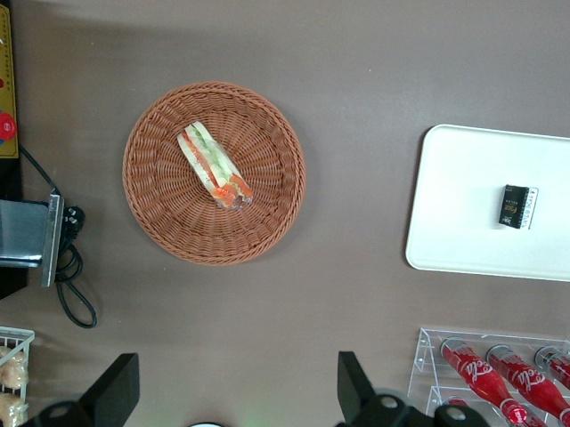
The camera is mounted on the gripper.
- How much distance separates the camera from the surface at [296, 152]? Round it.
- 56 centimetres
- Work out how far the surface at [522, 126] is from the camera's viewpoint. Round it.
- 61 centimetres
- the surface at [133, 393] or the surface at [332, 255] nearer to camera
- The surface at [133, 393]
- Any idea how far the surface at [133, 285] is from the surface at [296, 152]? Round it.
- 38 centimetres
- How far away from the viewer does the surface at [133, 285] sit? Round it.
- 63 centimetres
- Does the surface at [289, 290] fall at a range of less than 30 centimetres from the camera?
- No
- How far back from the lens is the surface at [36, 75]? Round it.
- 57 centimetres
